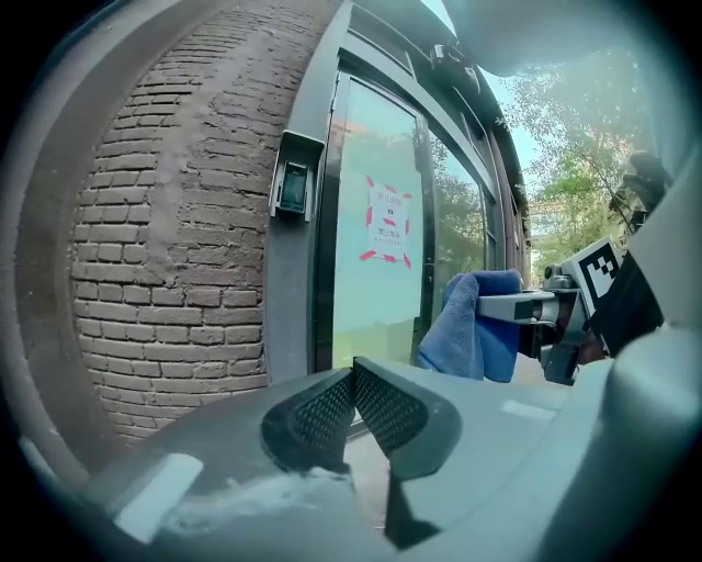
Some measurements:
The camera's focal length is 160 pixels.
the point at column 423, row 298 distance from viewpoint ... 42.3 inches
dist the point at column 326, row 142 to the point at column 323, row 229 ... 18.5 inches
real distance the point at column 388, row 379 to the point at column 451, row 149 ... 94.8 inches
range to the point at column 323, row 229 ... 27.9 inches
